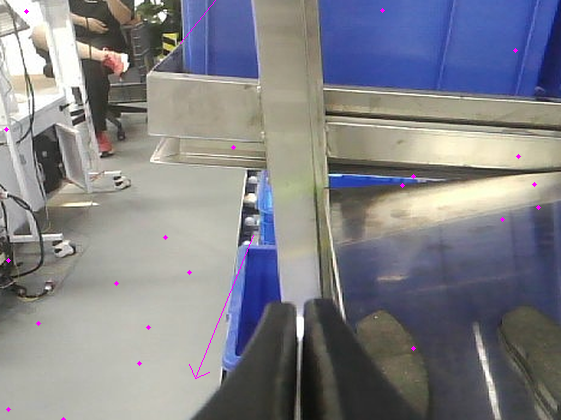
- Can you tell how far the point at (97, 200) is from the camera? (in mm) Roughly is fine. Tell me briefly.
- Estimated at 2619 mm.
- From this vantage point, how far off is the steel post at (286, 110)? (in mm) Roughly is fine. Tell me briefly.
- It's 612 mm away.
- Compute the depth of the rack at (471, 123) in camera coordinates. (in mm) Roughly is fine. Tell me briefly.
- I'd say 658 mm.
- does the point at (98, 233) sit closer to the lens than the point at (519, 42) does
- no
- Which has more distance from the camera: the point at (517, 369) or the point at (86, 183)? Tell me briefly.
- It would be the point at (86, 183).
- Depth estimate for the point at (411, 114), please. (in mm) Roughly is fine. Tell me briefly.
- Its depth is about 658 mm.
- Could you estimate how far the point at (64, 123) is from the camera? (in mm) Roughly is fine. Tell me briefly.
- The depth is 2489 mm.
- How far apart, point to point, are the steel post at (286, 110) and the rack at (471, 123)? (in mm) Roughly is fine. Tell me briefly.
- That's roughly 213 mm.
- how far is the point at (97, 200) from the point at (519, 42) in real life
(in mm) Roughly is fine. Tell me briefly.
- About 2222 mm, straight-line.
